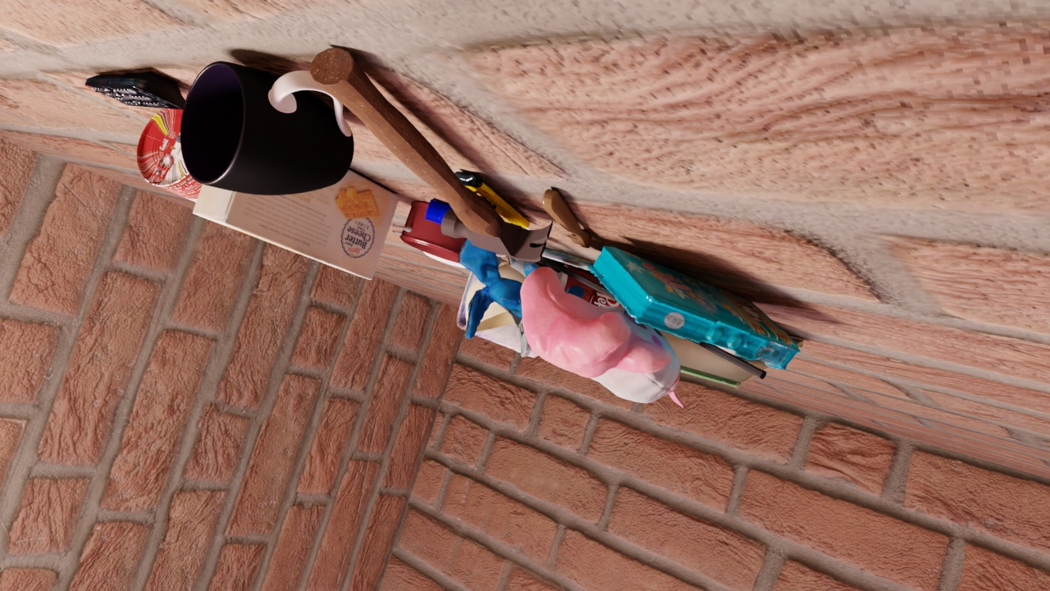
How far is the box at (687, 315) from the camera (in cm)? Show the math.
Edges: (543, 252), (797, 352)
Real size ~ 27.8 cm
Size in pixels = sqrt((797 - 543)**2 + (352 - 252)**2) = 273 px
Focal length ~ 750 px
Distance from the camera = focal length * real size / size in pixels = 750 * 27.8 / 273 = 76.4 cm
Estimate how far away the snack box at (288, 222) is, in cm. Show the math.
Edges: (202, 186), (381, 252)
Real size ~ 20.1 cm
Size in pixels = sqrt((381 - 202)**2 + (252 - 186)**2) = 191 px
Distance from the camera = focal length * real size / size in pixels = 750 * 20.1 / 191 = 78.9 cm
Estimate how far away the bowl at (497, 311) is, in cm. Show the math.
Edges: (506, 260), (484, 330)
Real size ~ 10.5 cm
Size in pixels = sqrt((506 - 484)**2 + (330 - 260)**2) = 73 px
Distance from the camera = focal length * real size / size in pixels = 750 * 10.5 / 73 = 107.9 cm
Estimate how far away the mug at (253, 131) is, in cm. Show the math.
Edges: (180, 139), (353, 139)
Real size ~ 12.1 cm
Size in pixels = 353 - 180 = 173 px
Distance from the camera = focal length * real size / size in pixels = 750 * 12.1 / 173 = 52.5 cm
